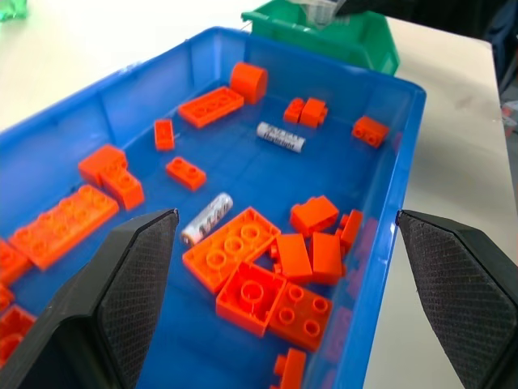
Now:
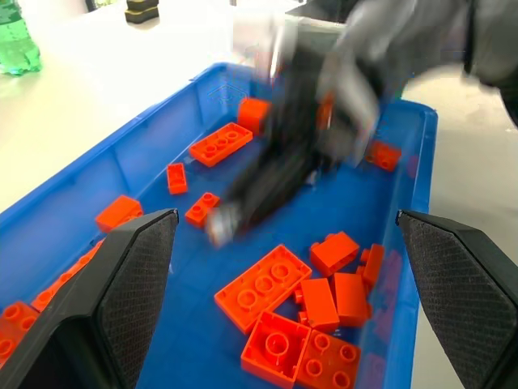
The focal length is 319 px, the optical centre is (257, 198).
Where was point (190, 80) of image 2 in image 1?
[185, 40]
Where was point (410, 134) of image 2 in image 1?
[398, 111]
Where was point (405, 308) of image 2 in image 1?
[377, 260]
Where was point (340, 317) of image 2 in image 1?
[314, 272]
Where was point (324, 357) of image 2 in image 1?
[297, 307]
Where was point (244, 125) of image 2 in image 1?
[236, 89]
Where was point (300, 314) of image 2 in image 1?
[275, 266]
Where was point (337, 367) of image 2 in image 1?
[309, 316]
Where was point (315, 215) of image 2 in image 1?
[299, 180]
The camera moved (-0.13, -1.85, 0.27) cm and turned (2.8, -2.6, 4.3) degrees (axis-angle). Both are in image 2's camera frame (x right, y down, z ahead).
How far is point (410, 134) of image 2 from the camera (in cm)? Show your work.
Same point in image 1: (398, 111)
Lens distortion: small
With the camera's turn undone = (398, 111) rotated by (-2.8, 2.6, -4.3) degrees = (407, 115)
Disparity in y = 115 − 134 = -19 px
Pixels from centre = 115 − 198 = -83 px
Depth = (focal length × move down − pixels from centre × move ahead) / disparity = (319 × (-1.85) − (-83) × 0.27) / (-19) = (-590.15 − (-22.41)) / (-19) = -567.74 / (-19) = 29.9 cm
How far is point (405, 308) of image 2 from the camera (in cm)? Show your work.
Same point in image 1: (377, 260)
Lens distortion: small
With the camera's turn undone = (377, 260) rotated by (-2.8, 2.6, -4.3) degrees = (400, 268)
Disparity in y = 268 − 308 = -40 px
Pixels from centre = 268 − 198 = 70 px
Depth = (focal length × move down − pixels from centre × move ahead) / disparity = (319 × (-1.85) − 70 × 0.27) / (-40) = (-590.15 − 18.9) / (-40) = -609.05 / (-40) = 15.2 cm
